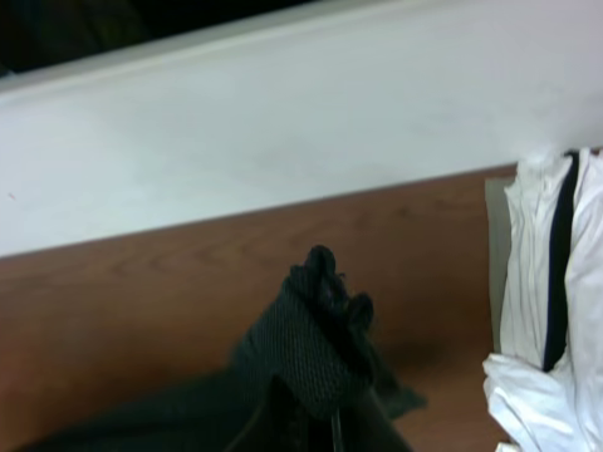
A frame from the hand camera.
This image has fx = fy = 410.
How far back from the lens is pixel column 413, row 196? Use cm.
82.9

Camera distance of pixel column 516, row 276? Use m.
0.636

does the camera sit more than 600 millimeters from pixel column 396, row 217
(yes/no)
yes

